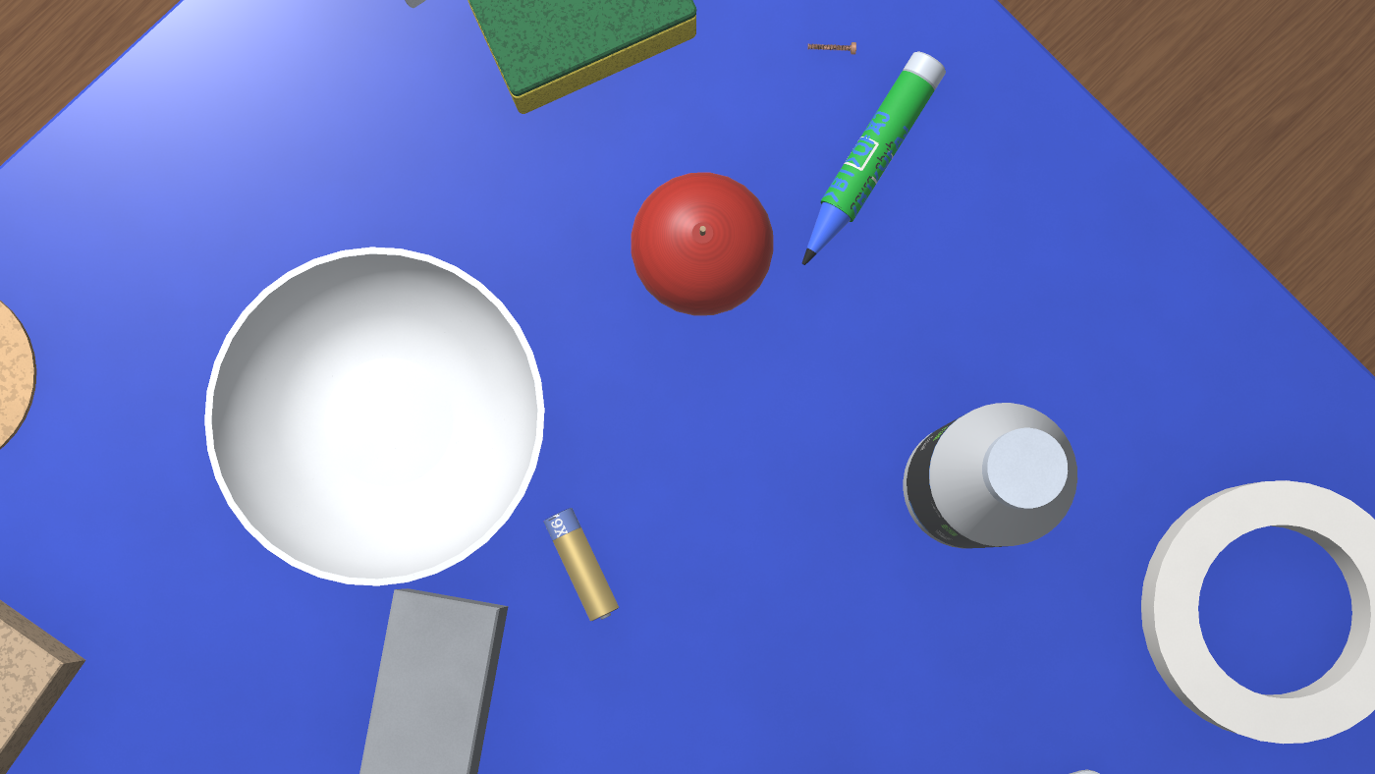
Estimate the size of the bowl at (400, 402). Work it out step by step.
Physical size ≈ 14.7 cm
Endpoints: (222, 492), (526, 340)
Size in the image = √((526 − 222)² + (492 − 340)²) = 340 px
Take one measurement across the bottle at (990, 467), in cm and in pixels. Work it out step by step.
Physical size ≈ 5.6 cm
Endpoints: (990, 405), (990, 546)
Size in the image = 546 − 405 = 141 px
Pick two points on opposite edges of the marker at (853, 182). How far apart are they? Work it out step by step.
Physical size ≈ 11.0 cm
Endpoints: (803, 263), (932, 58)
Size in the image = √((932 − 803)² + (263 − 58)²) = 242 px
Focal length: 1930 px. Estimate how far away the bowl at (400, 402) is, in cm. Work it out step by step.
Distance from the camera = focal length × physical size ÷ size in the image = 1930 × 14.7 ÷ 340 = 83.4 cm
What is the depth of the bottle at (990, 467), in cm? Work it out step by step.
Distance from the camera = focal length × physical size ÷ size in the image = 1930 × 5.6 ÷ 141 = 76.7 cm
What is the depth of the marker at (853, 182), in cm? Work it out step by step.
Distance from the camera = focal length × physical size ÷ size in the image = 1930 × 11.0 ÷ 242 = 87.7 cm
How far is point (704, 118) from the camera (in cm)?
89.5
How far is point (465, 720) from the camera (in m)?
0.83
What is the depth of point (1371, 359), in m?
1.65
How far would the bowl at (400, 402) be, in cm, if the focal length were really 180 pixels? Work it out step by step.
Distance from the camera = focal length × physical size ÷ size in the image = 180 × 14.7 ÷ 340 = 7.8 cm
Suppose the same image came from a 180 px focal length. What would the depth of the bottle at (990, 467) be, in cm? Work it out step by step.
Distance from the camera = focal length × physical size ÷ size in the image = 180 × 5.6 ÷ 141 = 7.1 cm
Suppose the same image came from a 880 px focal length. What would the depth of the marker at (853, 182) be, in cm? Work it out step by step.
Distance from the camera = focal length × physical size ÷ size in the image = 880 × 11.0 ÷ 242 = 40.0 cm
